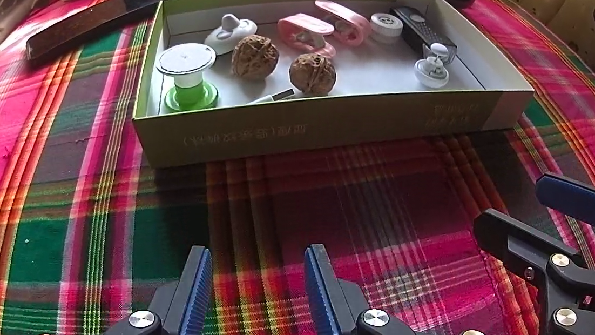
The width across the walnut located at (255, 55) works out to 28 millimeters.
